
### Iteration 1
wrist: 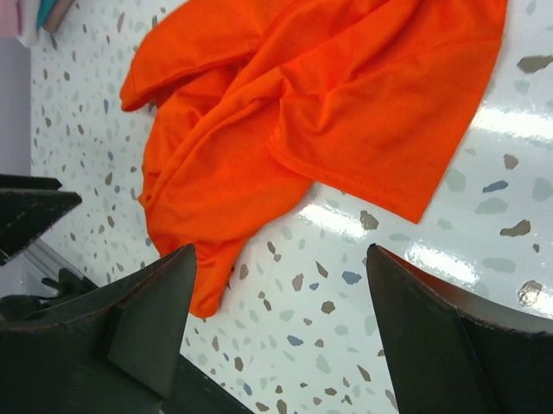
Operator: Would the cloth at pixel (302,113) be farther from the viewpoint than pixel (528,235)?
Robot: Yep.
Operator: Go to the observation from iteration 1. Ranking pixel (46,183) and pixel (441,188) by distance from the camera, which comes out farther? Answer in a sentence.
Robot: Looking at pixel (46,183) and pixel (441,188), the one further back is pixel (46,183).

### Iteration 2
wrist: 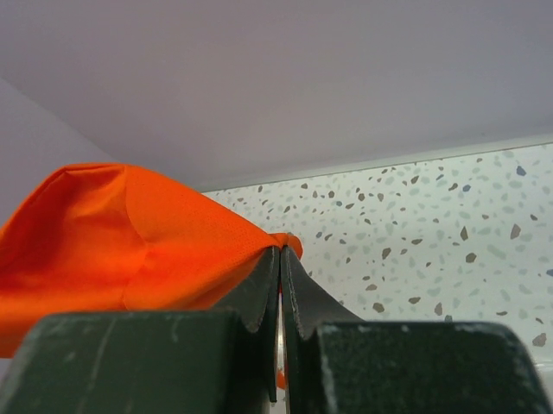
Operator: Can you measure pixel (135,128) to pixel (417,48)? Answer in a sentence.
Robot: Going straight from pixel (135,128) to pixel (417,48) covers 64.5 cm.
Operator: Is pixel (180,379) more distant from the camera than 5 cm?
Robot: Nope.

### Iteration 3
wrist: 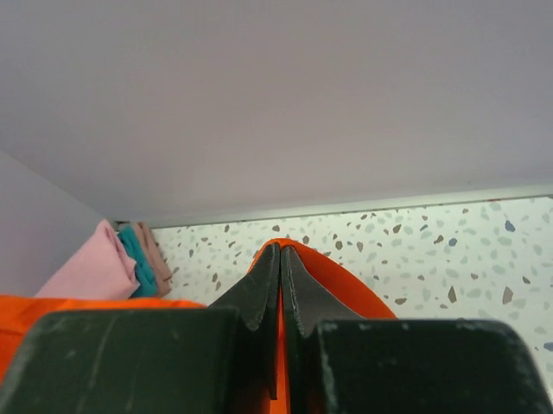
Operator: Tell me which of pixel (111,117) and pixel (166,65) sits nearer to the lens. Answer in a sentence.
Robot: When pixel (111,117) and pixel (166,65) are compared by distance to the camera, the closer is pixel (166,65).
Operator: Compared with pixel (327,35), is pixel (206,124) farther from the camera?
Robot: Yep.
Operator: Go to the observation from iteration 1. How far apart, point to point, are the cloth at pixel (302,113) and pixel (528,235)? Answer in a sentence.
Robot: The distance of the cloth at pixel (302,113) from pixel (528,235) is about 19.7 cm.
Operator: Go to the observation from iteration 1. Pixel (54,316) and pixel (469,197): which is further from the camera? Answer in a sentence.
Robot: In terms of distance to the camera, between pixel (54,316) and pixel (469,197) the larger belongs to pixel (469,197).
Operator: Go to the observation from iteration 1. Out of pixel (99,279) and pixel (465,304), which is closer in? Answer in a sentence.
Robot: Of the two, pixel (99,279) and pixel (465,304), the one nearest the camera is pixel (465,304).
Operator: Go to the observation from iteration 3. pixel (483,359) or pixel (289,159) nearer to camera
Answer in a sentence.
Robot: Between pixel (483,359) and pixel (289,159), the one that comes first in depth is pixel (483,359).
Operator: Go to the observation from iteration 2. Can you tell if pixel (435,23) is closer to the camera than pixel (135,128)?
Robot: Yep.
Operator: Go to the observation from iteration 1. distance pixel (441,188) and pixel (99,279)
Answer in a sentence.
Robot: A straight line from pixel (441,188) to pixel (99,279) would be 55.0 cm long.
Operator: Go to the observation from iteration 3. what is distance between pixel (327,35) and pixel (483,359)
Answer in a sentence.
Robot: The distance from pixel (327,35) to pixel (483,359) is 43.6 cm.
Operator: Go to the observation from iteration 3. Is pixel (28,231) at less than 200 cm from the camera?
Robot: Yep.
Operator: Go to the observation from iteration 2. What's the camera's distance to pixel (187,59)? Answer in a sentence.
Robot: Pixel (187,59) lies at roughly 60.4 cm from the camera.
